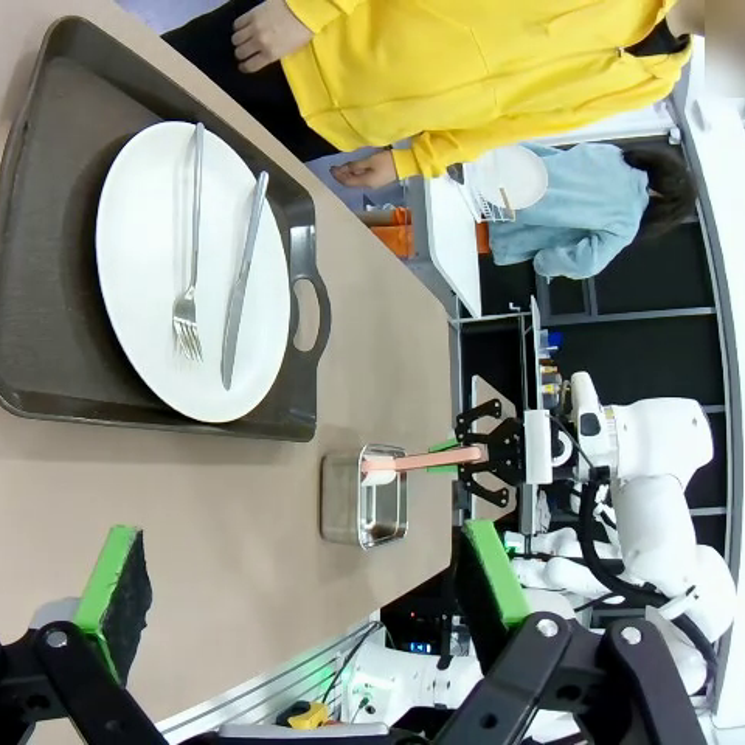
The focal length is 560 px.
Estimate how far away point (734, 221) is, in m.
3.19
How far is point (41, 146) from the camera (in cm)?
33.5
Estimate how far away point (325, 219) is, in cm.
72.9
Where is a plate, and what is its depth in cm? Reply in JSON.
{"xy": [149, 264], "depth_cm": 41.0}
